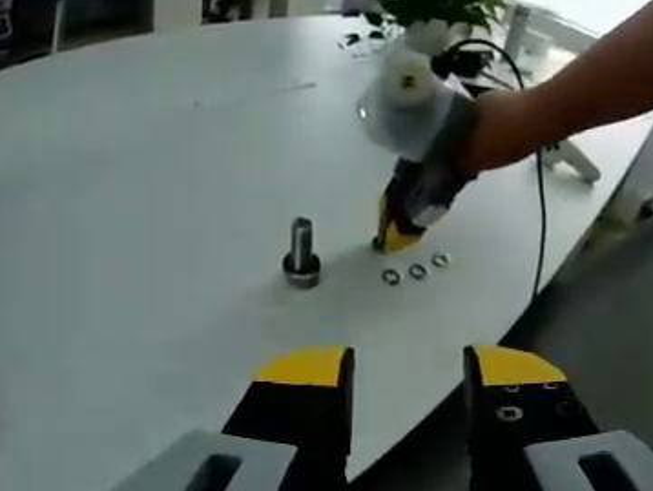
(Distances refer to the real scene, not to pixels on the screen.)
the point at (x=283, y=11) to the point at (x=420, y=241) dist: 3485 mm
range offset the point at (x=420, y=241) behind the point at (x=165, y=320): 103 mm
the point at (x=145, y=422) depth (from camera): 255 mm
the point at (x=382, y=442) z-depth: 264 mm
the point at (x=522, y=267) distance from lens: 405 mm
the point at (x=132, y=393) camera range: 271 mm
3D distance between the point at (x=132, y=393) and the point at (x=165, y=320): 78 mm
